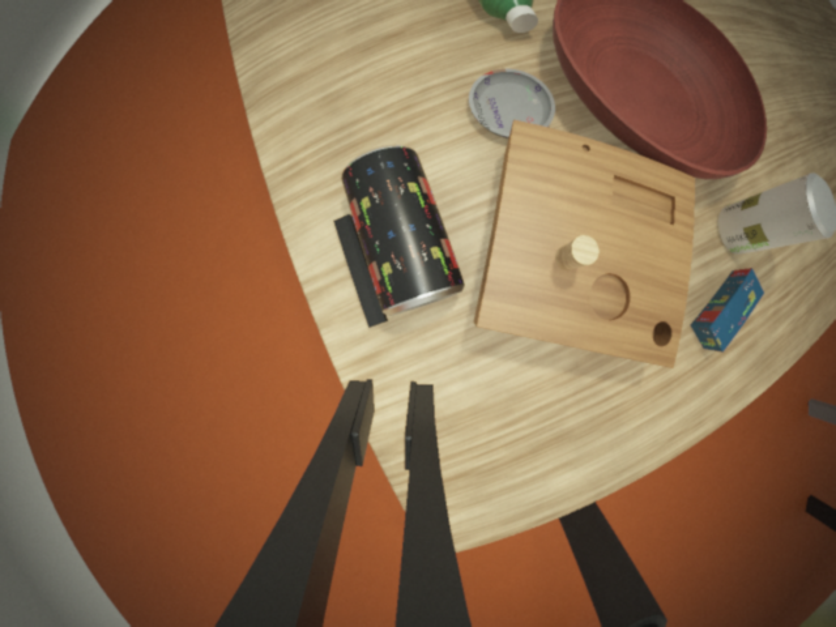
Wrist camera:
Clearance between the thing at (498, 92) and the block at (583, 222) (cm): 1
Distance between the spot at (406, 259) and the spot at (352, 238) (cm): 8
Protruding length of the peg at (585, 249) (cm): 4
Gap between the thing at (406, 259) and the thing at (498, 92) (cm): 7
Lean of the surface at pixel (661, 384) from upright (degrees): 90
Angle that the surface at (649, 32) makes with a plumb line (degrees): 57
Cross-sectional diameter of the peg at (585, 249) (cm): 2
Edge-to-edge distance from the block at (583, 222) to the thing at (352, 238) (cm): 7
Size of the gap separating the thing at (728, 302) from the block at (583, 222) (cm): 6
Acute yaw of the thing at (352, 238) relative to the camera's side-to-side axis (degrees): 70
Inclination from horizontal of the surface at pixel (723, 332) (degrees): 1
